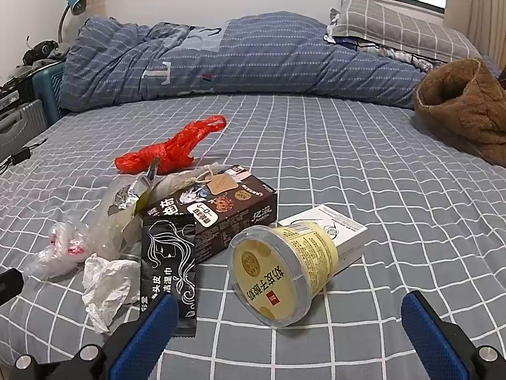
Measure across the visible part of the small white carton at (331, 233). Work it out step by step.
Physical size ≈ 8.1 cm
Edges: (304, 211), (360, 256)
Apparent size = √((360 - 304)² + (256 - 211)²) = 72 px
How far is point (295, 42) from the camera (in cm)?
79.9
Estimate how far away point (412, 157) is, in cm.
53.9
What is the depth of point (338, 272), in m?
0.286
